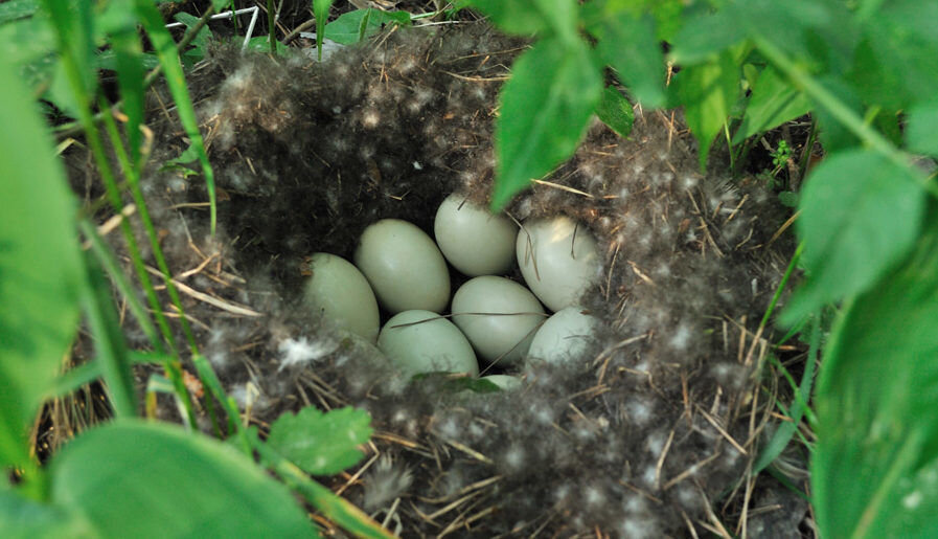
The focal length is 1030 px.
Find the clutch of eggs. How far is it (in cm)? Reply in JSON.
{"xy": [476, 302], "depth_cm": 52.9}
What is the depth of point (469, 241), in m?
0.538
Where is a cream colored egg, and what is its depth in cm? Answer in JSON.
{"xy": [427, 344], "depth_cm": 49.5}
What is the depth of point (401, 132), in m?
0.529
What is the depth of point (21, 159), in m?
0.222
